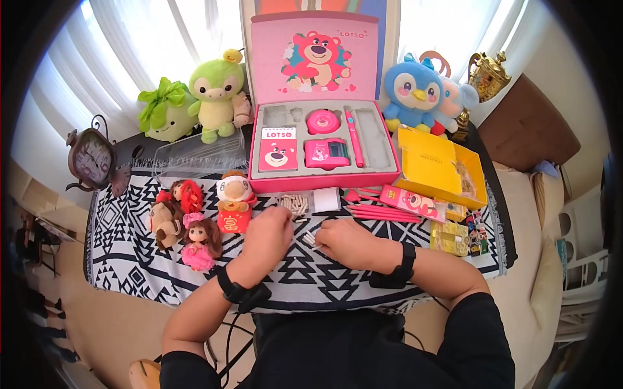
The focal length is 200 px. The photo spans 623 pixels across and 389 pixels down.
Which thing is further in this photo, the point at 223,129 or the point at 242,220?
the point at 223,129

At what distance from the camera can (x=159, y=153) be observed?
1.572ft

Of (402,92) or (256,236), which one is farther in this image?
(402,92)

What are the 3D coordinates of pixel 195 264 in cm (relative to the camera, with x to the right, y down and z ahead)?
(-23.4, 12.3, 34.0)

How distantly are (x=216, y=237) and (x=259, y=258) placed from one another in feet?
0.474

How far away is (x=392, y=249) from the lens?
30.2 centimetres

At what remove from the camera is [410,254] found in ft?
0.961

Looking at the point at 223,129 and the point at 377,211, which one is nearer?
the point at 377,211

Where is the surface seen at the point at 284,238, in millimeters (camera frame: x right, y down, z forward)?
(-48, 62, 346)

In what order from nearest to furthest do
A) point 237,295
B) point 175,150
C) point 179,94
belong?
point 237,295 → point 179,94 → point 175,150

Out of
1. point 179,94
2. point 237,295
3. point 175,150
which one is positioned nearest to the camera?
point 237,295

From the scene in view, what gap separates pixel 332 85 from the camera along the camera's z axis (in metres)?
0.446

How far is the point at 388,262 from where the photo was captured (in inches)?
11.58

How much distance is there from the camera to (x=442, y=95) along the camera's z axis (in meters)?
0.380

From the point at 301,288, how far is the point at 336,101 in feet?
1.485

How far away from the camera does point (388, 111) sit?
0.458m

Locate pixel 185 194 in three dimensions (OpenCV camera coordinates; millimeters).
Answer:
(-289, -20, 390)

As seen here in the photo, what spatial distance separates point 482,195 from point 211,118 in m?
0.772

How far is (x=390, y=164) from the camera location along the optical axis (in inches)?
15.94

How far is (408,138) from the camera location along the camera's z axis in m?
0.437

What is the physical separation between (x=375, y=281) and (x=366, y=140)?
0.312m

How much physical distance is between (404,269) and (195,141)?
607mm

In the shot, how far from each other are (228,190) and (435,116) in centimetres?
56.1
